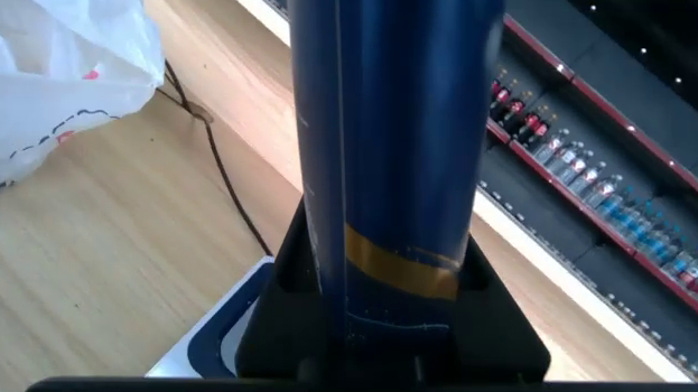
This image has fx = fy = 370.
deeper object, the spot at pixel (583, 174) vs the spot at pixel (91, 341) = the spot at pixel (583, 174)
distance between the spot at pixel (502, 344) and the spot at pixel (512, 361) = 0.4 centimeters
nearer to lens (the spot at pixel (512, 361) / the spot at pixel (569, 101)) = the spot at pixel (512, 361)
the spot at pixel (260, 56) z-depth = 47.1 centimeters
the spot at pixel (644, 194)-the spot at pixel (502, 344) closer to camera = the spot at pixel (502, 344)
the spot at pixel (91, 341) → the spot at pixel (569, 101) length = 205.4 centimeters
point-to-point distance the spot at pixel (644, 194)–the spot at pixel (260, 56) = 203.8 centimeters
